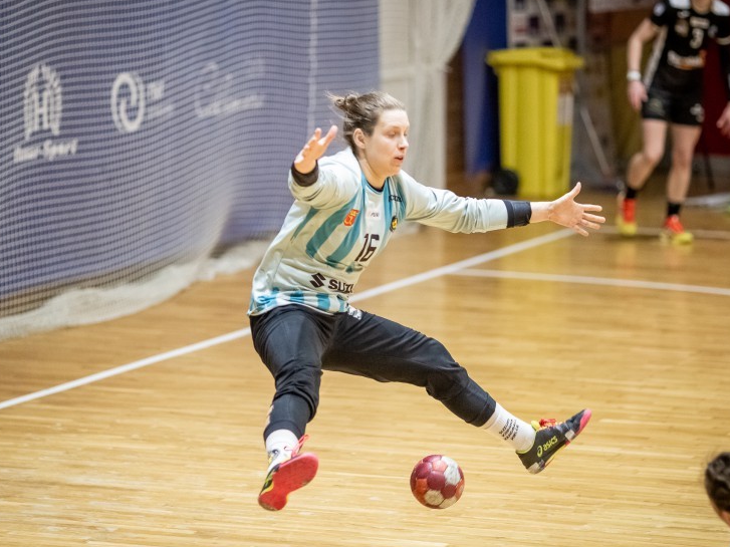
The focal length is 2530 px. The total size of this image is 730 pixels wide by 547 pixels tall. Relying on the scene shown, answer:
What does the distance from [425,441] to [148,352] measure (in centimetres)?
340

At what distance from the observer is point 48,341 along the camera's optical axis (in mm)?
14514

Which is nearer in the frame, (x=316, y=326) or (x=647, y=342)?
(x=316, y=326)

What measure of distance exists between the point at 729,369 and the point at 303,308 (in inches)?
210

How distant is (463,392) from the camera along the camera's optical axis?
883 cm

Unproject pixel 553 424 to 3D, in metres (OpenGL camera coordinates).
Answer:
(0.69, -0.55, -9.27)

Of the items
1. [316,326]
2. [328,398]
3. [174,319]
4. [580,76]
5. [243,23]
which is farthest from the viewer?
[580,76]

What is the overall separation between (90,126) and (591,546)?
8534mm

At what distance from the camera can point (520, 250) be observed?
66.8 ft

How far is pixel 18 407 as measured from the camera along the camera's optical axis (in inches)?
469

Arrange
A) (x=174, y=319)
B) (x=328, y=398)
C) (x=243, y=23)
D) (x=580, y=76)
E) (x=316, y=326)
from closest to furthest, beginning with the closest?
(x=316, y=326)
(x=328, y=398)
(x=174, y=319)
(x=243, y=23)
(x=580, y=76)

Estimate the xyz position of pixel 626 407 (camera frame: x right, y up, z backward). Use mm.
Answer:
(1242, -640, -12015)

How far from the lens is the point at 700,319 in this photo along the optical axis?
51.3ft

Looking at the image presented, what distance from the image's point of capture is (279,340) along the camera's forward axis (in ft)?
27.1

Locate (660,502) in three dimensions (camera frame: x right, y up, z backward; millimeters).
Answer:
(1106, -858, -9466)

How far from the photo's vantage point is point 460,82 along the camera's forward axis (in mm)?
26305

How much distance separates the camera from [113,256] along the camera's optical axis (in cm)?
1680

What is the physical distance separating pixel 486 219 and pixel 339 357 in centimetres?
78

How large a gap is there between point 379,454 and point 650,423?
153 cm

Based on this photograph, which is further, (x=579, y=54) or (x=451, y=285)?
(x=579, y=54)

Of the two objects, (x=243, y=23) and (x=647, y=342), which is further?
(x=243, y=23)

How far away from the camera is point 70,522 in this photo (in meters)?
8.95

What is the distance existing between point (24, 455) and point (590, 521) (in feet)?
8.70
